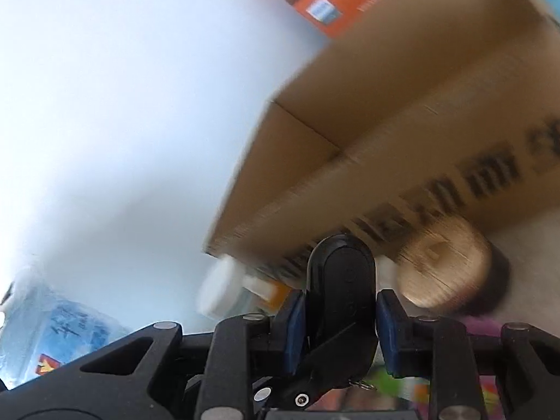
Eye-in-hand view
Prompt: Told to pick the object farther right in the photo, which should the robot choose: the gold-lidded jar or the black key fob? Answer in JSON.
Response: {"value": "the gold-lidded jar"}

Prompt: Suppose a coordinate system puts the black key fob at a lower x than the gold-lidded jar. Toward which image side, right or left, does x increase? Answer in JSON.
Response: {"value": "right"}

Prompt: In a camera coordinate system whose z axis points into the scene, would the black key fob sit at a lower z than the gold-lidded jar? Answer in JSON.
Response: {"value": "yes"}

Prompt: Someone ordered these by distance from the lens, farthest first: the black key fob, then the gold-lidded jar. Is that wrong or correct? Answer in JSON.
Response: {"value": "wrong"}

